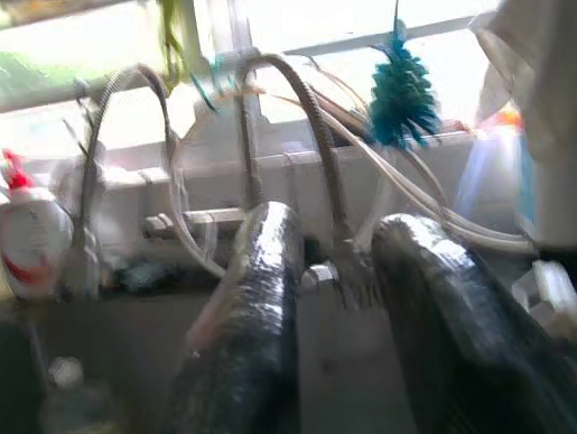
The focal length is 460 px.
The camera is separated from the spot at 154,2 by 0.566 m.
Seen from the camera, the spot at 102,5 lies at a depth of 0.565 m.
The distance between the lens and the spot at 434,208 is 0.421 m.
